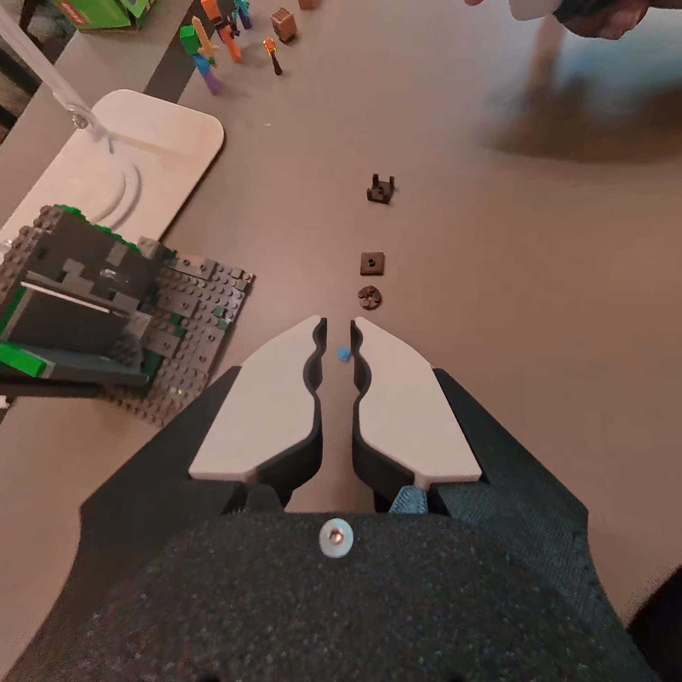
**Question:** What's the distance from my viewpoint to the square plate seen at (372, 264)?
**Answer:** approximately 20.1 centimeters

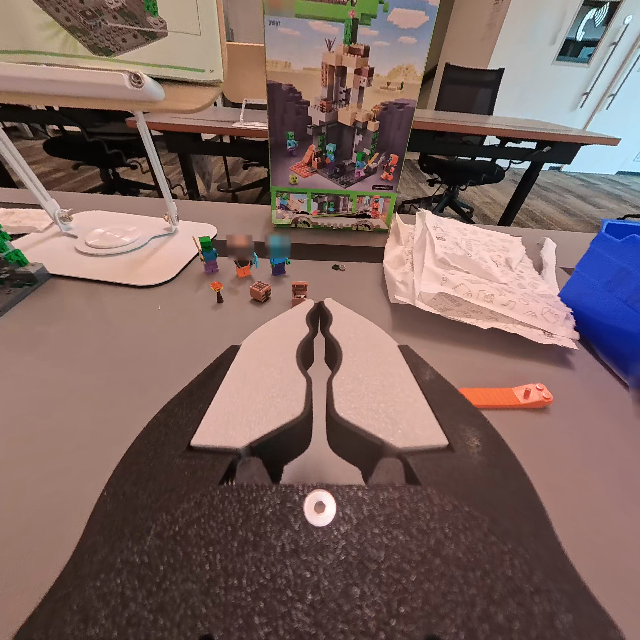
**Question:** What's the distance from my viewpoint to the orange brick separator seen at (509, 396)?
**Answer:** approximately 21.4 centimeters

